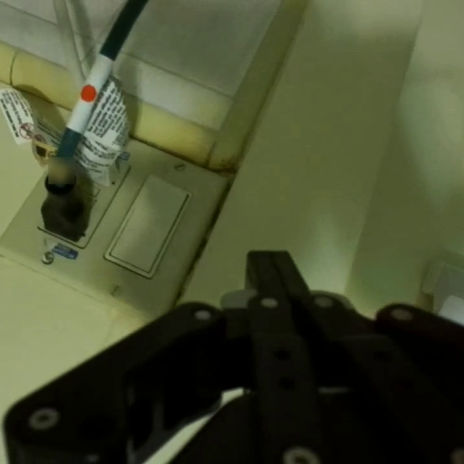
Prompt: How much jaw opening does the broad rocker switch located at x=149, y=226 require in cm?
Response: about 3.2 cm

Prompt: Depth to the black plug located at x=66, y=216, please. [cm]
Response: about 26.8 cm

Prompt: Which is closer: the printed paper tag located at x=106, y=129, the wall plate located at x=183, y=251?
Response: the printed paper tag

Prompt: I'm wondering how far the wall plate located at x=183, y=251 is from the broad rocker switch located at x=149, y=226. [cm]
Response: about 2.7 cm

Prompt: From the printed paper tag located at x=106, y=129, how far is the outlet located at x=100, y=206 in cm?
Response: about 6.5 cm

